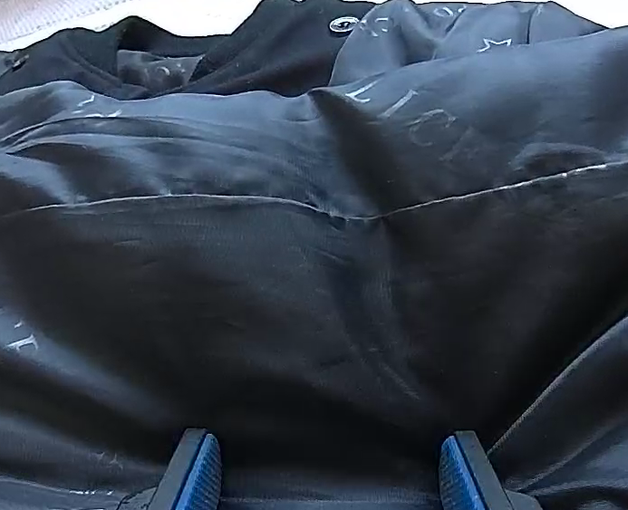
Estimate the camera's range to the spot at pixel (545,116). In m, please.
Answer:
0.118 m
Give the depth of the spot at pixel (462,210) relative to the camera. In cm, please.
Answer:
11.5 cm
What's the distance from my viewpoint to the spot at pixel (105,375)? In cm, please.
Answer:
11.5 cm
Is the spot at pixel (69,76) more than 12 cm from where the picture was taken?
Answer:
yes
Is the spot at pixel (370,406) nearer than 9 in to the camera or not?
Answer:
yes
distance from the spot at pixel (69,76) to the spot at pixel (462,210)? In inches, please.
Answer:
9.0 in
